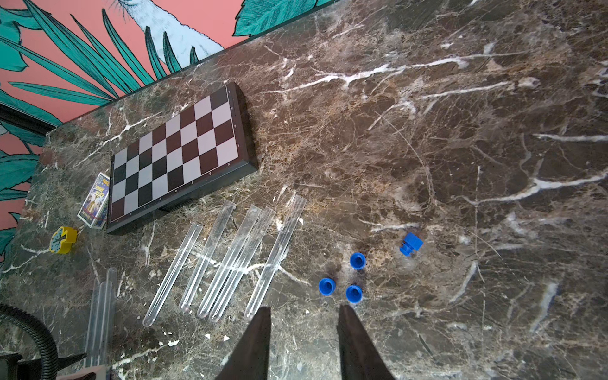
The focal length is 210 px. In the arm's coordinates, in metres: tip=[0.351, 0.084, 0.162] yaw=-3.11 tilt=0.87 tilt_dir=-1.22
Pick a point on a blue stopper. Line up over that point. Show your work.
Blue stopper: at (353, 290)
Where the gripper would land: (350, 294)
Error right in the image ≈ 0.005 m
Error up in the image ≈ 0.005 m
Image right, in the arm's axes = (cos(yaw), sin(yaw)) = (cos(-3.11), sin(-3.11)) = (-1.000, -0.032)
Image up, in the arm's axes = (-sin(yaw), cos(yaw)) = (0.032, -1.000)
Move = error right · image right + error up · image up = 0.005 · (-1.000, -0.032) + 0.005 · (0.032, -1.000) = (-0.005, -0.005) m
New position = tip + move = (0.351, 0.084) + (-0.005, -0.005) = (0.346, 0.079) m
Length of the move = √((-0.005)² + (-0.005)²) = 0.007 m
Already lined up (within 0.02 m)? 0.007 < 0.02, so yes
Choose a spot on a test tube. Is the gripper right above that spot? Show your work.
Test tube: at (195, 230)
Where the gripper would land: (350, 294)
Error right in the image ≈ -0.226 m
Error up in the image ≈ 0.077 m
Image right, in the arm's axes = (cos(yaw), sin(yaw)) = (cos(-3.11), sin(-3.11)) = (-1.000, -0.032)
Image up, in the arm's axes = (-sin(yaw), cos(yaw)) = (0.032, -1.000)
Move = error right · image right + error up · image up = -0.226 · (-1.000, -0.032) + 0.077 · (0.032, -1.000) = (0.228, -0.070) m
New position = tip + move = (0.351, 0.084) + (0.228, -0.070) = (0.579, 0.014) m
Length of the move = √(0.228² + (-0.070)²) = 0.239 m
Lined up (within 0.02 m)? 0.239 ≥ 0.02, so no
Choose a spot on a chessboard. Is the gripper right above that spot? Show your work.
Chessboard: at (195, 155)
Where the gripper would land: (350, 294)
Error right in the image ≈ -0.214 m
Error up in the image ≈ 0.178 m
Image right, in the arm's axes = (cos(yaw), sin(yaw)) = (cos(-3.11), sin(-3.11)) = (-1.000, -0.032)
Image up, in the arm's axes = (-sin(yaw), cos(yaw)) = (0.032, -1.000)
Move = error right · image right + error up · image up = -0.214 · (-1.000, -0.032) + 0.178 · (0.032, -1.000) = (0.220, -0.171) m
New position = tip + move = (0.351, 0.084) + (0.220, -0.171) = (0.571, -0.087) m
Length of the move = √(0.220² + (-0.171)²) = 0.279 m
Lined up (within 0.02 m)? 0.279 ≥ 0.02, so no
